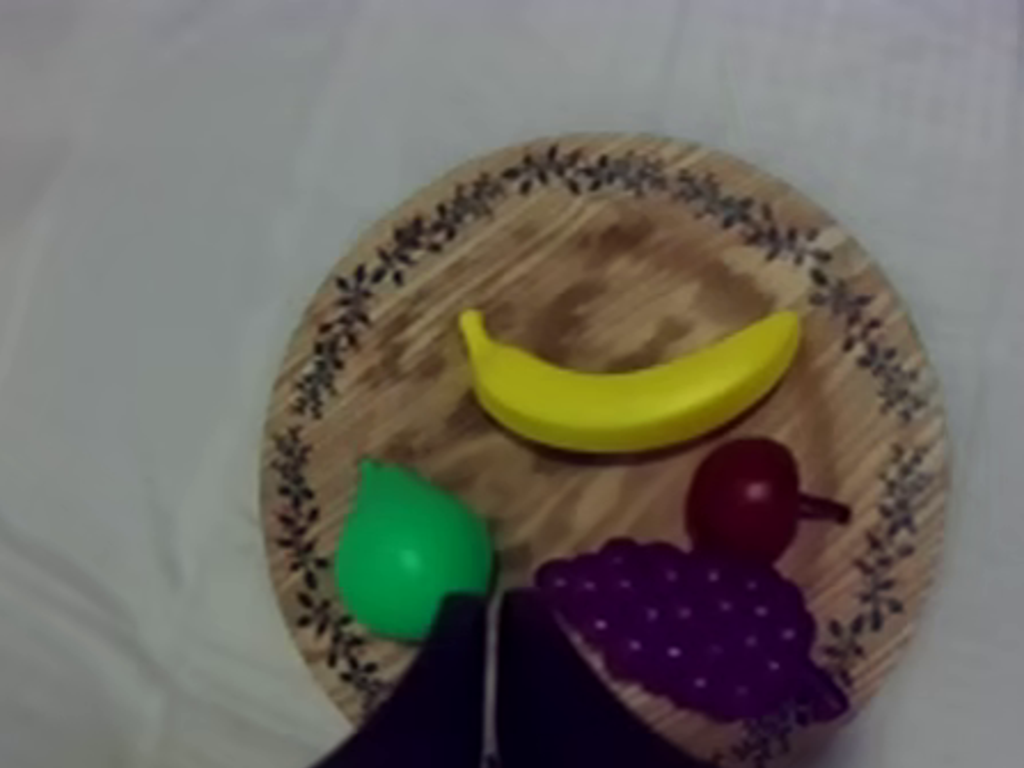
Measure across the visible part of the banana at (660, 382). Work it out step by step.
Actual size ≈ 13.1 cm
Edge pixels: (474, 381), (774, 383)
Size in pixels = √((774 - 474)² + (383 - 381)²) = 300 px
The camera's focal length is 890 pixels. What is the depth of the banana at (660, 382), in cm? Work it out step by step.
Distance from the camera = focal length · actual size / size in pixels = 890 · 13.1 / 300 = 38.9 cm
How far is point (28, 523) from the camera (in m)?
0.504
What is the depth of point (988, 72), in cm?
36.3
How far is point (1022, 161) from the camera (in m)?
0.354
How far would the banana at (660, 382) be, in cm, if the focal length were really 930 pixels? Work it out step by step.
Distance from the camera = focal length · actual size / size in pixels = 930 · 13.1 / 300 = 40.6 cm
